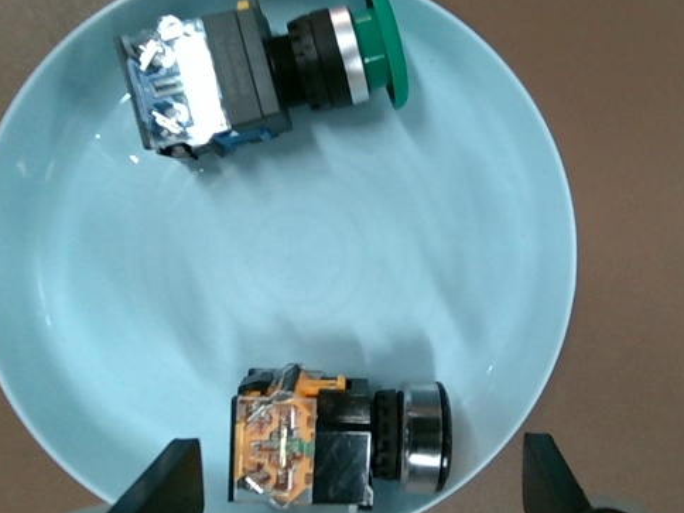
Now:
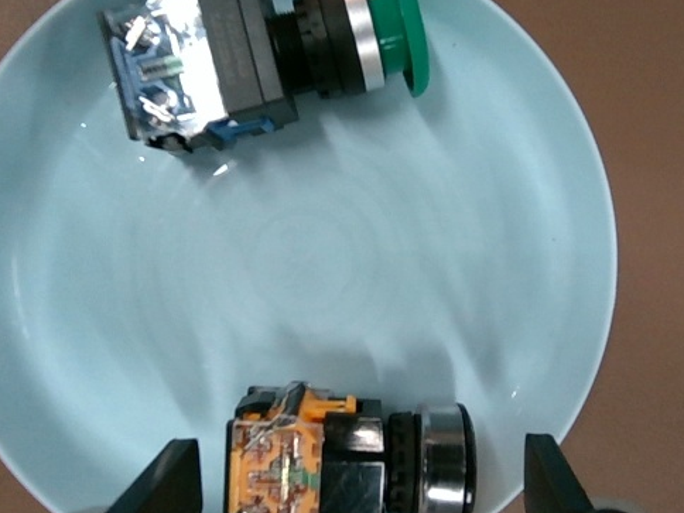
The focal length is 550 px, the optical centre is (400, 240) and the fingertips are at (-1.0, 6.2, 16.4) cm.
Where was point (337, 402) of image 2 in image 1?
[328, 380]
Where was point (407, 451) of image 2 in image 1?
[391, 423]
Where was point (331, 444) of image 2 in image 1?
[323, 417]
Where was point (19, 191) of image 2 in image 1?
[41, 195]
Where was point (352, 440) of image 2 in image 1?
[342, 413]
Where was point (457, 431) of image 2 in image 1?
[435, 406]
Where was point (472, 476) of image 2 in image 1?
[448, 444]
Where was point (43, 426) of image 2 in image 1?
[66, 406]
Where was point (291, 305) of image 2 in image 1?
[287, 296]
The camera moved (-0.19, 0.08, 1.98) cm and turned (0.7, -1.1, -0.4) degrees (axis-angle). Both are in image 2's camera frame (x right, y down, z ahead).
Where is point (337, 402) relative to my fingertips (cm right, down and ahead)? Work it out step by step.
In image 1: (328, 380)
Lens distortion: small
Without the rotation = (328, 380) rotated by (-0.7, 1.1, 0.4) degrees = (338, 386)
Parallax in y = 386 − 402 = -16 px
Pixels from centre = 386 − 240 = 146 px
Depth = (focal length × move down − pixels from centre × move ahead) ÷ parallax = (550 × 0.08 − 146 × 1.98) ÷ (-16) = (44 − 289.08) ÷ (-16) = -245.08 ÷ (-16) = 15.3 cm
Right of the camera = (x − centre x) × depth ÷ focal length = (337 − 400) × 15.3 ÷ 550 = -1.8 cm
Down from the camera = (y − centre y) × depth ÷ focal length = (402 − 240) × 15.3 ÷ 550 = 4.5 cm
Offset = (right, down, depth) − fingertips = (-1.8, 4.5, 15.3) − (-1.0, 6.2, 16.4) = (-0.8, -1.7, -1.1) cm
Would closing now pinch that exact spot? no
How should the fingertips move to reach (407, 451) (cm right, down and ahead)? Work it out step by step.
In image 1: (391, 423)
Lens distortion: small
Without the rotation = (391, 423) rotated by (-0.7, 1.1, 0.4) degrees = (400, 430)
Parallax in y = 430 − 451 = -21 px
Pixels from centre = 430 − 240 = 190 px
Depth = (focal length × move down − pixels from centre × move ahead) ÷ parallax = (550 × 0.08 − 190 × 1.98) ÷ (-21) = (44 − 376.2) ÷ (-21) = -332.2 ÷ (-21) = 15.8 cm
Right of the camera = (x − centre x) × depth ÷ focal length = (407 − 400) × 15.8 ÷ 550 = 0.2 cm
Down from the camera = (y − centre y) × depth ÷ focal length = (451 − 240) × 15.8 ÷ 550 = 6.1 cm
Offset = (right, down, depth) − fingertips = (0.2, 6.1, 15.8) − (-1.0, 6.2, 16.4) = (1.2, -0.1, -0.6) cm
Would closing now pinch that exact spot? yes
